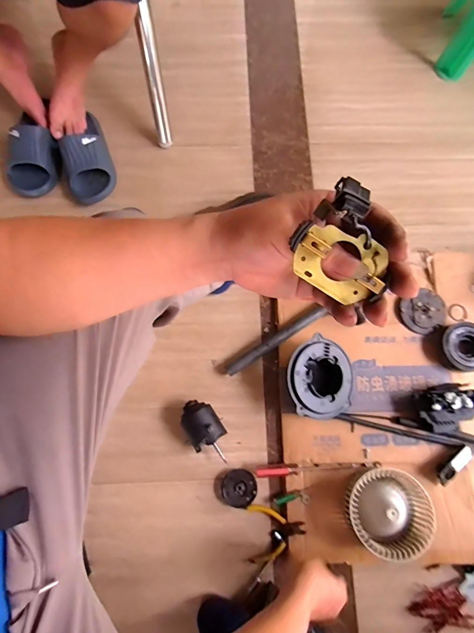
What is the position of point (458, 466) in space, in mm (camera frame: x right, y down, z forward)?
(436, 296, 701)

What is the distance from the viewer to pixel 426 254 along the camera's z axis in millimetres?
845

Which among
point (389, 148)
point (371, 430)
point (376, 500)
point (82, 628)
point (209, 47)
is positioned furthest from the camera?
point (209, 47)

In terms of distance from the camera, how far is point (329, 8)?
3.756 ft

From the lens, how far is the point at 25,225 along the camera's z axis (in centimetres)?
28.5

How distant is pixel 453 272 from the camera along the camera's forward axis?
81.8 centimetres

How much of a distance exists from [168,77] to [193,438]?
3.051 feet

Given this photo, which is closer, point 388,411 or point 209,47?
point 388,411

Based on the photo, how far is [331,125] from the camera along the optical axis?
994 millimetres

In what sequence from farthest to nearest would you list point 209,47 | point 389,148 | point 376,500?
1. point 209,47
2. point 389,148
3. point 376,500

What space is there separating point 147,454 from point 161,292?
1.768 ft

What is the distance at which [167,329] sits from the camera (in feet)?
2.623

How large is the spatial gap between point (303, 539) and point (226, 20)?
142.0 cm

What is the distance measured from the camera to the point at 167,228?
276 mm

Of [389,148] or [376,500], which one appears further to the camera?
[389,148]

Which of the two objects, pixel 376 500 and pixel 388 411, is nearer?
pixel 376 500

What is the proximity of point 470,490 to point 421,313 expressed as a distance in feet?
1.199

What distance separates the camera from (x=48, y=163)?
87.4 centimetres

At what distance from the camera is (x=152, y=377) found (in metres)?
0.772

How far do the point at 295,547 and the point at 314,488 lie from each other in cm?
11.1

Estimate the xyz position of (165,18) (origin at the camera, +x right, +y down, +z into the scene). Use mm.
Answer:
(-223, -923, 1105)

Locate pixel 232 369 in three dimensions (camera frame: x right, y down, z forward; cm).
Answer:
(-0.9, 11.3, 75.4)

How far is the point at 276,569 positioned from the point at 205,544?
14.4 cm
